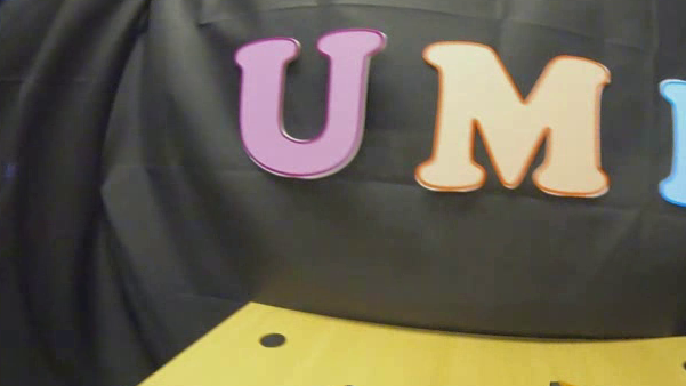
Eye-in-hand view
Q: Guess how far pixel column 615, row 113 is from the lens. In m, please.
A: 0.478
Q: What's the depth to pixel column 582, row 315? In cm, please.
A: 54.1
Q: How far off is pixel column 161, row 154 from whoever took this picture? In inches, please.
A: 31.8
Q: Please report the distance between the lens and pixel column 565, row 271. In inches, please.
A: 21.4
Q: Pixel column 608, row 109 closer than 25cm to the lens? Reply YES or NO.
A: NO
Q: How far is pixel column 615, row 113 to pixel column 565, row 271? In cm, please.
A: 33.7
